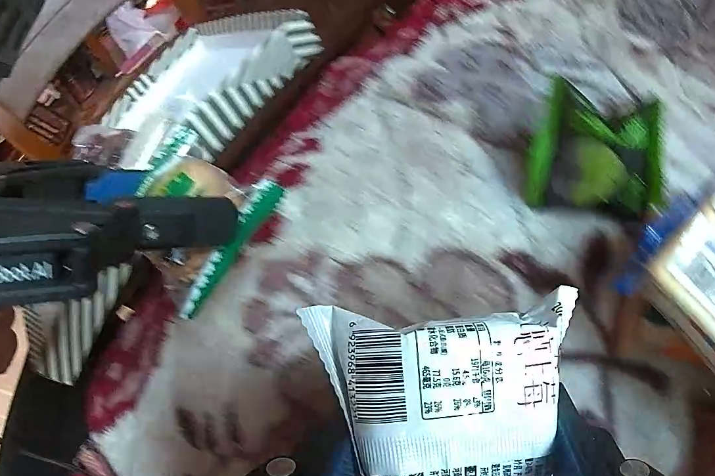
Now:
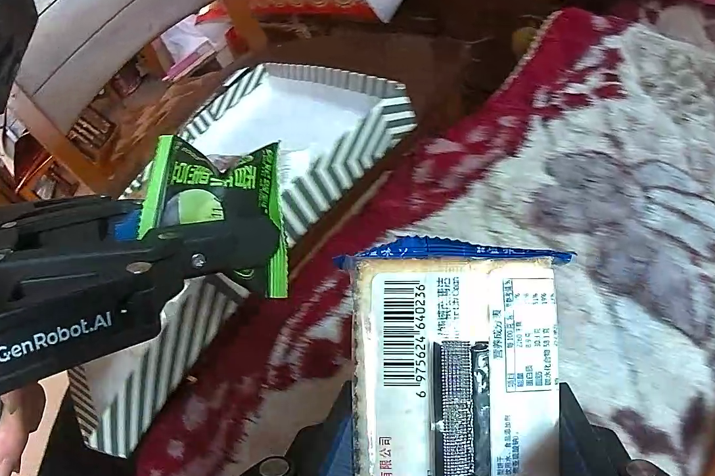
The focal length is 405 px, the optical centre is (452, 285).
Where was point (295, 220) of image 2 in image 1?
[210, 136]
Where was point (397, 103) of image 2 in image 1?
[301, 27]
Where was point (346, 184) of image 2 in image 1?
[256, 102]
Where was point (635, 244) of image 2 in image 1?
[515, 100]
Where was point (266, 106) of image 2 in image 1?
[198, 64]
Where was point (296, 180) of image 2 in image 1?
[208, 99]
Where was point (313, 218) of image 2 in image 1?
[228, 134]
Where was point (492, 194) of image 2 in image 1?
[383, 85]
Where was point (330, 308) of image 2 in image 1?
hidden
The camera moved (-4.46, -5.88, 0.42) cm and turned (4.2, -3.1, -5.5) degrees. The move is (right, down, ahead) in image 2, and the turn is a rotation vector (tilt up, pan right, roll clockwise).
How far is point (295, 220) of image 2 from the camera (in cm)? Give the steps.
Same point in image 1: (210, 136)
Lens distortion: too large to triangulate
Depth ≈ 23.8 cm
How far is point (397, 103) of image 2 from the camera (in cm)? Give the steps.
Same point in image 1: (301, 27)
Lens distortion: too large to triangulate
Depth ≈ 25.5 cm
